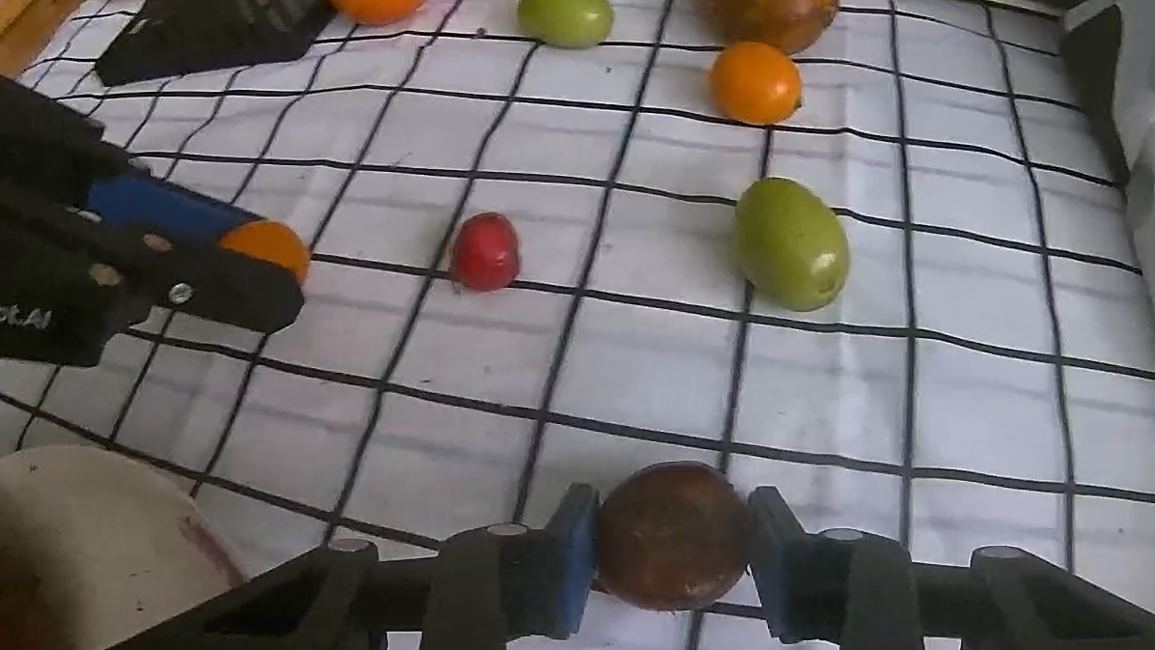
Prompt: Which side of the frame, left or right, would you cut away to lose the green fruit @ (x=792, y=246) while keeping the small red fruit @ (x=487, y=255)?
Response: right

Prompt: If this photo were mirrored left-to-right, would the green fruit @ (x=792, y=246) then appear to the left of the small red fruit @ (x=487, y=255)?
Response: yes

